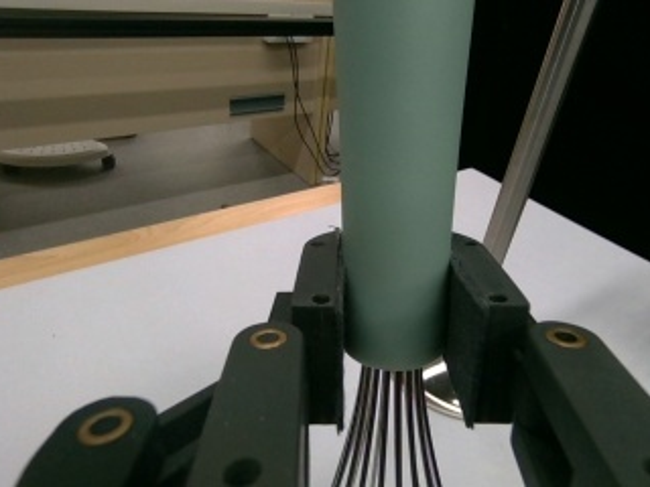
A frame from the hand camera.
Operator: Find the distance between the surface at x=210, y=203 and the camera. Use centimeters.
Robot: That's 173 cm.
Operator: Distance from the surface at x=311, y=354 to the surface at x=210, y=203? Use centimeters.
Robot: approx 172 cm
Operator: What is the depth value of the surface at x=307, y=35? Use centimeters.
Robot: I'd say 119 cm.
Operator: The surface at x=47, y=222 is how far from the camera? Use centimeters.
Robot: That's 153 cm.
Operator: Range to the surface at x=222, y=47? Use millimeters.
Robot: I'd say 1403 mm.
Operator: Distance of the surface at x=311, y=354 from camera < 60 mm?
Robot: No.
